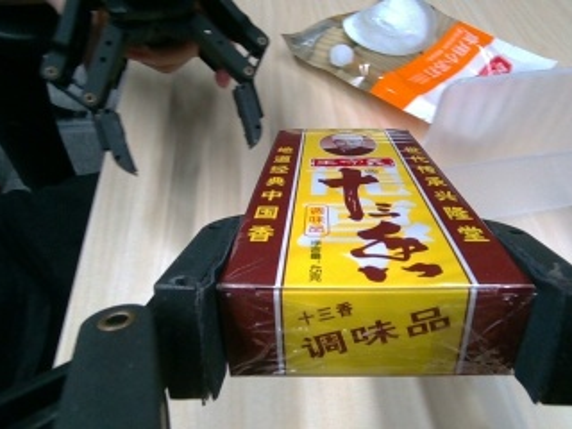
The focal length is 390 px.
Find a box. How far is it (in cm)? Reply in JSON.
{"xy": [376, 286], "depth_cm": 6.7}
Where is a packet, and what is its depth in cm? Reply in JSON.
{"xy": [406, 79], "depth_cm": 32.9}
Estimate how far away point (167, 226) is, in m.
0.272
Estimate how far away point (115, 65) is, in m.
0.225
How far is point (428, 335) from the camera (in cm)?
7.1
